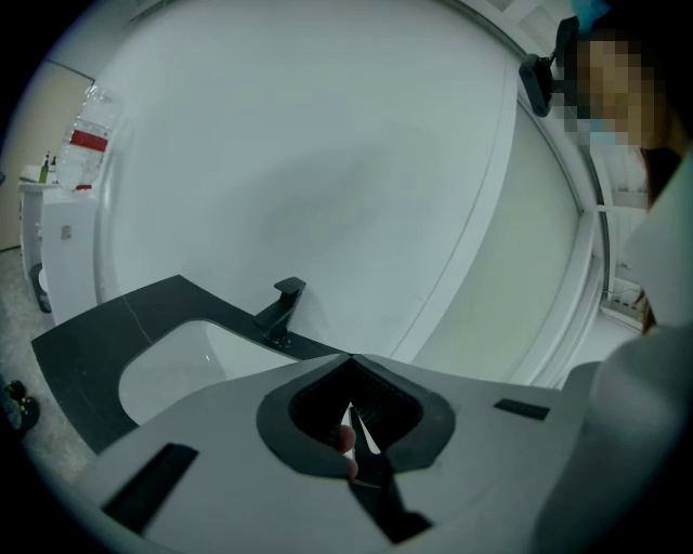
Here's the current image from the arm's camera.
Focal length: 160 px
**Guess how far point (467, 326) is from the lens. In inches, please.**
28.6 in.

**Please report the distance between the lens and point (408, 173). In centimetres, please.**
38.5 cm.

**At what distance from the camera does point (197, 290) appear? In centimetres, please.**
39.2 cm.

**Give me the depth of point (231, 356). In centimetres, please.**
34.6 cm.

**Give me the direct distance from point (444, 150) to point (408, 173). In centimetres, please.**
15.6 cm.

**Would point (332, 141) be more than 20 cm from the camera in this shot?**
Yes.

